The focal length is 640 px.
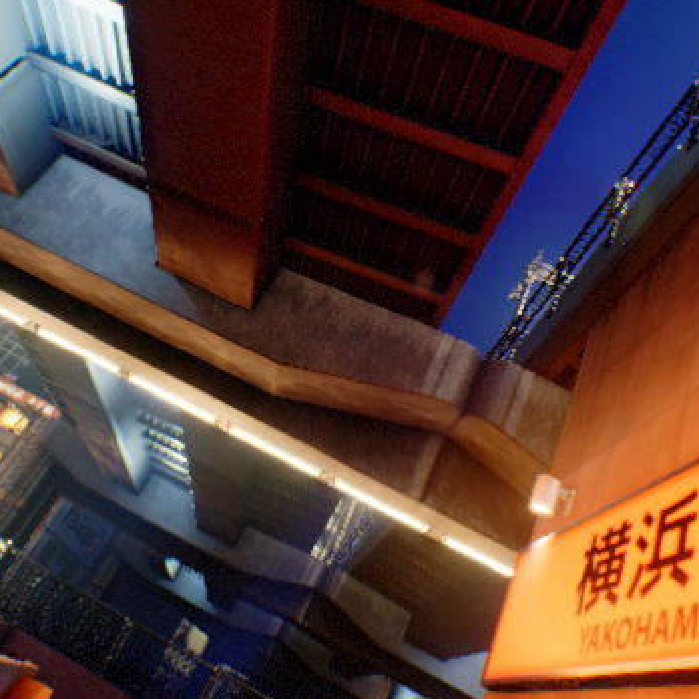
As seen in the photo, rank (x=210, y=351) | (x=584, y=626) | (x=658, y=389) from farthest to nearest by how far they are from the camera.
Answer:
(x=210, y=351) > (x=658, y=389) > (x=584, y=626)

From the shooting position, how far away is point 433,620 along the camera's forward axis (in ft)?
88.3

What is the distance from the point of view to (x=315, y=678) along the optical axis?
2130 inches

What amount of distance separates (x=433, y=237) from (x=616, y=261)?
10.3 feet

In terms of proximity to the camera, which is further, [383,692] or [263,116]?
[383,692]

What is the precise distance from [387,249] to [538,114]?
413cm

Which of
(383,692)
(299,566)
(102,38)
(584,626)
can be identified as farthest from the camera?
(383,692)

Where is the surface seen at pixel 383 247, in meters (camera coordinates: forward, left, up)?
(11.99, -0.61, 1.93)

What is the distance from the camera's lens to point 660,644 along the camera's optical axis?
4.66m

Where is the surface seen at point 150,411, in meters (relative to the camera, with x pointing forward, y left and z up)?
(24.54, 7.82, -2.39)

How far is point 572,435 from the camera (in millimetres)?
9081

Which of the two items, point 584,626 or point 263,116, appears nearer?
point 584,626

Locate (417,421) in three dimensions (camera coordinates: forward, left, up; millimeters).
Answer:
(13052, -1331, -1428)

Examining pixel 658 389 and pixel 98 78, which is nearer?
pixel 658 389

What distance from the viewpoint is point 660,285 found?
8474mm

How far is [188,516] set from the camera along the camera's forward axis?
31.6 metres

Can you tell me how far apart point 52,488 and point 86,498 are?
1845mm

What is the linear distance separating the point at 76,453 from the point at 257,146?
91.1ft

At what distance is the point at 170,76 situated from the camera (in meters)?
8.34

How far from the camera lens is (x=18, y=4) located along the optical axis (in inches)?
406

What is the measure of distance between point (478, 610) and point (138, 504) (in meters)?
17.6

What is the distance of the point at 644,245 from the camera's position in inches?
401

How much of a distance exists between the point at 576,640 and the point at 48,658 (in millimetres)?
12203
